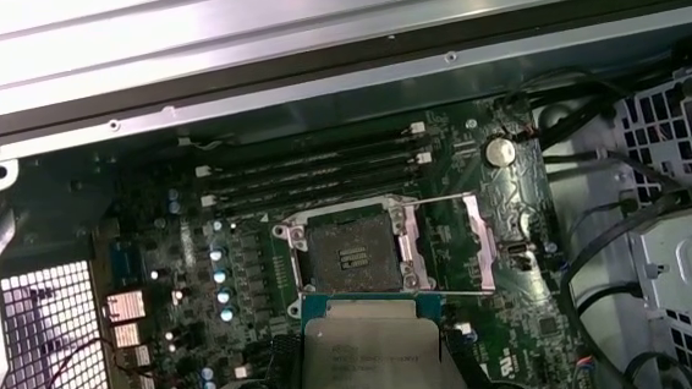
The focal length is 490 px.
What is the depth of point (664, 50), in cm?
31.3
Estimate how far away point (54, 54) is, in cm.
36.4
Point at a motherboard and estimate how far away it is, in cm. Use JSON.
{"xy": [427, 201], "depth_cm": 31.0}
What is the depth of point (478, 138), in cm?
33.9
